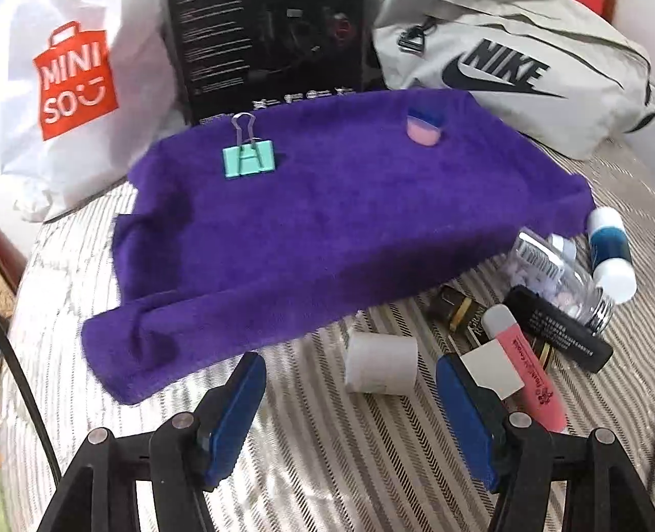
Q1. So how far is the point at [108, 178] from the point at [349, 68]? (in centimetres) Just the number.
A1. 29.4

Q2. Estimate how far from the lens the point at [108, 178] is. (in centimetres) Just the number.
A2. 25.9

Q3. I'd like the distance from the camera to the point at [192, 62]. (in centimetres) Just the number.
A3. 25.8

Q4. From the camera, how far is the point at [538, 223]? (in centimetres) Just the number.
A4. 17.1

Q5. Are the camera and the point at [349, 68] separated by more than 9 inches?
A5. yes

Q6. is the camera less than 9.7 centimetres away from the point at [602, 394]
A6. no

